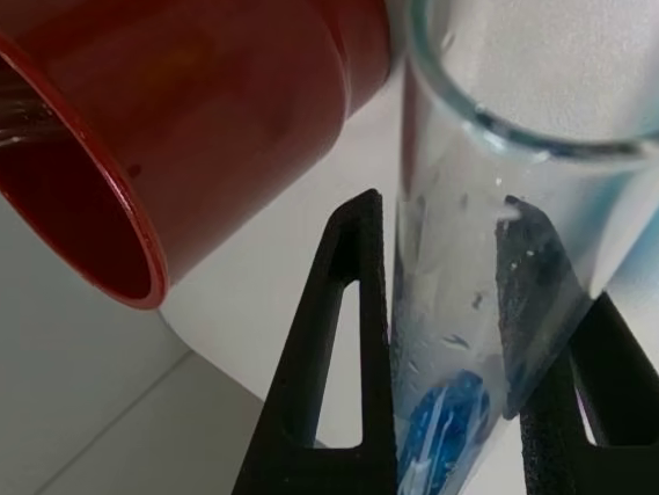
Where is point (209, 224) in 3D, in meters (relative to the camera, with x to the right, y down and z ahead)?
(-0.027, -0.005, 0.170)

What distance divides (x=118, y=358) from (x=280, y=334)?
0.562 ft

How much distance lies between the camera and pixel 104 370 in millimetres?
518

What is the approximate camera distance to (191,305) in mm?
475

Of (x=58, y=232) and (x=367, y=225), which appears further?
(x=58, y=232)

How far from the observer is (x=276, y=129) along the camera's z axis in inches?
6.88

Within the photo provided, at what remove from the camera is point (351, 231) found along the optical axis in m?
0.118

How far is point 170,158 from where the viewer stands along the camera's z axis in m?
0.154

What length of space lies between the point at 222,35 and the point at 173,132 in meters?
0.026

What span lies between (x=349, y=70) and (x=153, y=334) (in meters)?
0.390

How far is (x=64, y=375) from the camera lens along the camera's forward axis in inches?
19.35

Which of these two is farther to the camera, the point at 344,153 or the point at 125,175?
the point at 344,153

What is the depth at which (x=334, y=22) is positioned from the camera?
0.593 feet

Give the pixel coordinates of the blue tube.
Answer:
(506, 213)

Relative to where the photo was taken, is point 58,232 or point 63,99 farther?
point 58,232

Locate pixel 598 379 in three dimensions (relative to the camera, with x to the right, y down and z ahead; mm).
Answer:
(34, 17, 92)

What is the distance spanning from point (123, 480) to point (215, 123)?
0.492 metres

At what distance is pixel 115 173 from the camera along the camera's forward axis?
145mm
